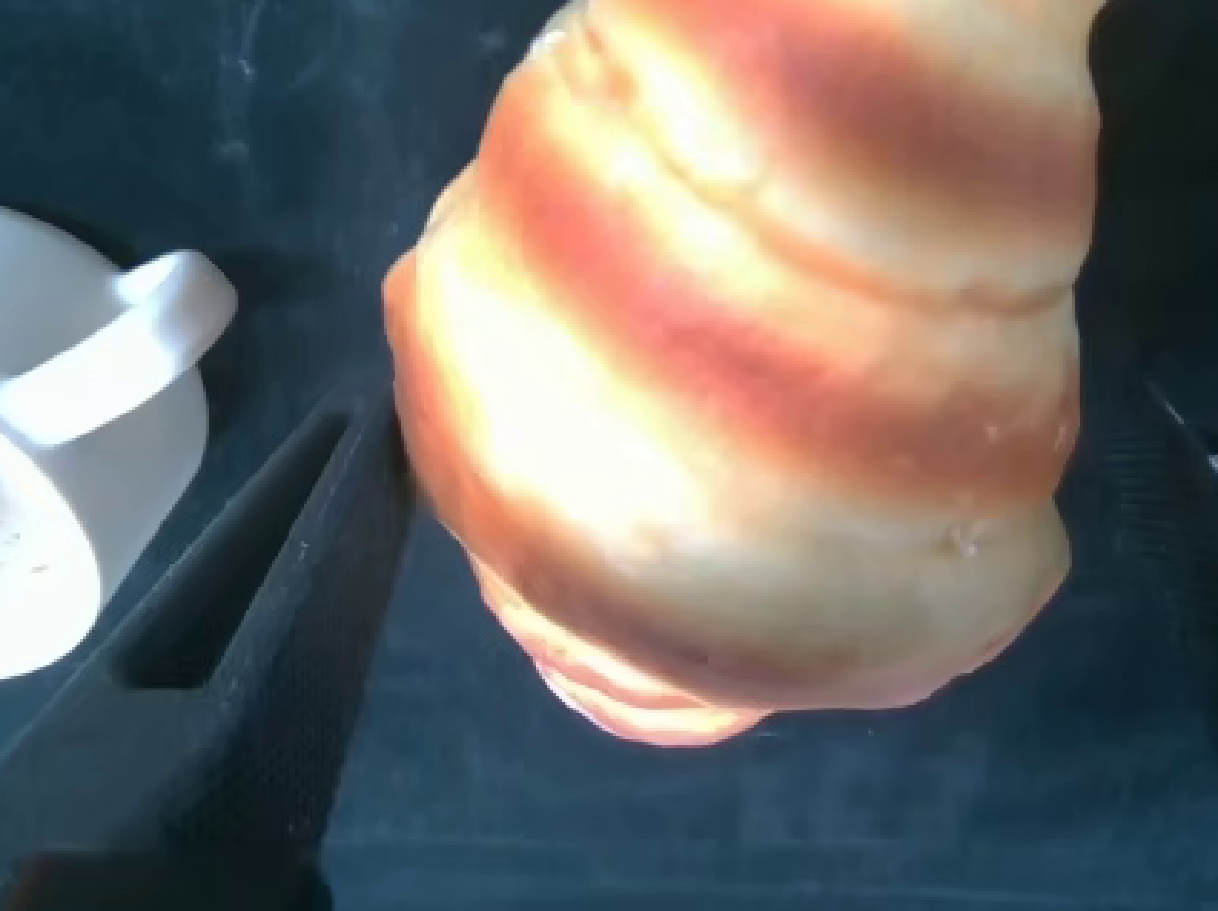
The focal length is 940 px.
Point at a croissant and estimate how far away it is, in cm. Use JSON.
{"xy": [729, 319], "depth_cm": 8.1}
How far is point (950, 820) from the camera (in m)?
0.208
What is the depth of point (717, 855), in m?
0.218
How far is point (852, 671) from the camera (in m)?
0.096
